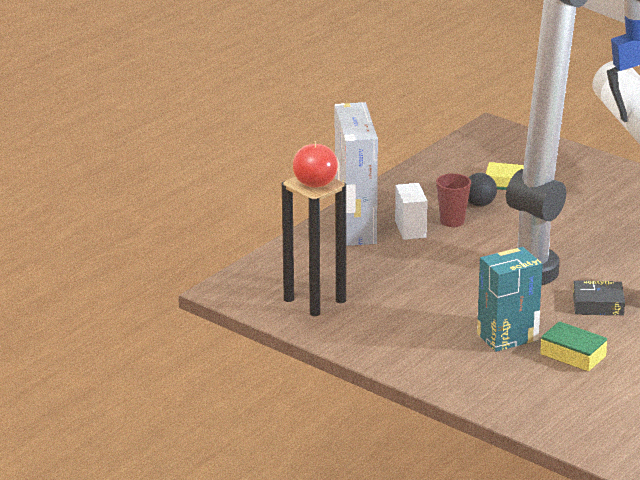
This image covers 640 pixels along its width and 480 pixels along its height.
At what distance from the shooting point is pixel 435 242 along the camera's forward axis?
3.904 meters

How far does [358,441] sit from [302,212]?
112.7cm

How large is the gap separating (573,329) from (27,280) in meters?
2.243

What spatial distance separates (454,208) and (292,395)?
116.2 cm

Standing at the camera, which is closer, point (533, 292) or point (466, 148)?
point (533, 292)

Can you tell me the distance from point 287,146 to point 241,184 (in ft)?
0.899

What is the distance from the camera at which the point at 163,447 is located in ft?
15.647

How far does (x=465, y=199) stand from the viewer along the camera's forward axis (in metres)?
3.929

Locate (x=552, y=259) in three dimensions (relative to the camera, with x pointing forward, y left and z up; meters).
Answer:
(3.775, -0.429, -0.036)

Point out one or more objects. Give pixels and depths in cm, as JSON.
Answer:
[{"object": "box", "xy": [598, 298], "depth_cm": 366.4}]

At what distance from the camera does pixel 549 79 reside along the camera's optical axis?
3.597 metres

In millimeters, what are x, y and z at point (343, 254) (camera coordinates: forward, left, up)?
(3662, -42, -26)

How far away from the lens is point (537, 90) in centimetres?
361.8

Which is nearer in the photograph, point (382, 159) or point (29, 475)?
point (29, 475)

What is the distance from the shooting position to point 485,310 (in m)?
3.564

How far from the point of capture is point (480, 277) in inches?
139.93

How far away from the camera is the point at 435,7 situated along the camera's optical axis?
7.036 meters

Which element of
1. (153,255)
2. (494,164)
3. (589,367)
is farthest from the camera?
(153,255)
